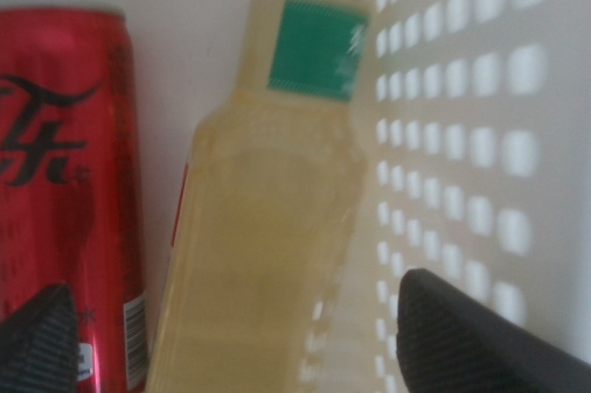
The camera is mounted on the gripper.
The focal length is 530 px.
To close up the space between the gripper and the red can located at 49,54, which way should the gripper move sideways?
left
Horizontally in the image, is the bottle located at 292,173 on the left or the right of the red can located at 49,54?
right
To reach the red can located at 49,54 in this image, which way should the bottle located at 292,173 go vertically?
up
